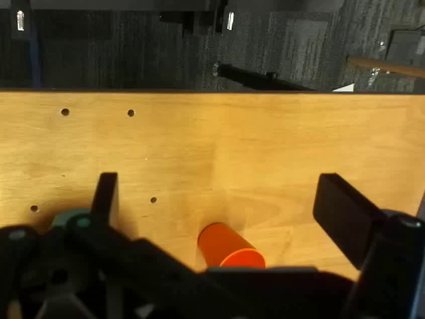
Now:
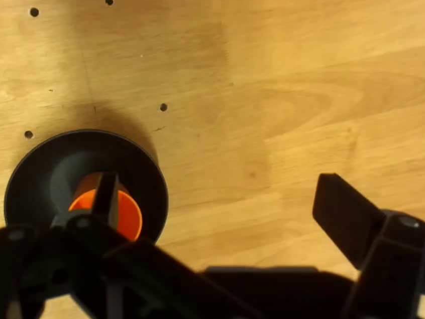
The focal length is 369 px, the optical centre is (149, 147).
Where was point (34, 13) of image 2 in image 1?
[65, 113]
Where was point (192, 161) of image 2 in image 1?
[165, 243]
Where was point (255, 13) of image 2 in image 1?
[242, 140]
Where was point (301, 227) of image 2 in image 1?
hidden
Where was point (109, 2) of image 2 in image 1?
[130, 114]
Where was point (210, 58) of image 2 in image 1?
[199, 168]
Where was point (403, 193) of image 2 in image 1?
hidden
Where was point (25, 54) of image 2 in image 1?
[49, 144]
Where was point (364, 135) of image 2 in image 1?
[298, 237]
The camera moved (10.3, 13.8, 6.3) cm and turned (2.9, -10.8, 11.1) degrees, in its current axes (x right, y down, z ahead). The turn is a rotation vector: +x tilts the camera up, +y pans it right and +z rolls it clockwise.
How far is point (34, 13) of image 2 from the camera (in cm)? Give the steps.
Match in image 1: (65, 113)
Lens distortion: small
Without the rotation = (65, 113) rotated by (-2.9, 10.8, -11.1) degrees = (133, 142)
Parallax in y = 142 - 13 = 129 px
Pixels from centre = 142 - 147 = -5 px
Depth = (focal length × move down - pixels from centre × move ahead) / parallax = (369 × 13.8 - (-5) × 6.3) / 129 = (5092.2 - (-31.5)) / 129 = 5123.7 / 129 = 39.7 cm
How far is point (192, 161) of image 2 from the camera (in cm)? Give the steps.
Match in image 1: (165, 243)
Lens distortion: small
Without the rotation = (165, 243) rotated by (-2.9, 10.8, -11.1) degrees = (258, 254)
Parallax in y = 254 - 161 = 93 px
Pixels from centre = 254 - 147 = 107 px
Depth = (focal length × move down - pixels from centre × move ahead) / parallax = (369 × 13.8 - 107 × 6.3) / 93 = (5092.2 - 674.1) / 93 = 4418.1 / 93 = 47.5 cm
